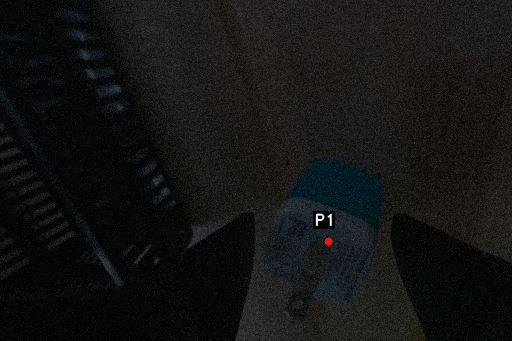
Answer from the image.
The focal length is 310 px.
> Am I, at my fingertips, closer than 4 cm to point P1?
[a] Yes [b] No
[a]
